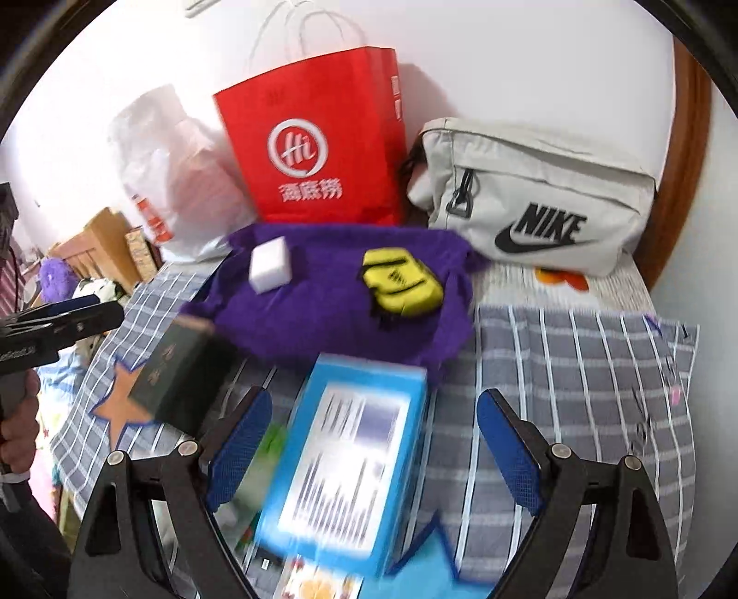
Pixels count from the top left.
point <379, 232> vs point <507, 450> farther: Point <379, 232>
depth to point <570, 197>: 10 inches
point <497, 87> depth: 11 inches
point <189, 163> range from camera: 13 inches
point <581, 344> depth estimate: 10 inches
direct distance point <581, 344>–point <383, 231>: 11 inches
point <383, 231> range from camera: 14 inches
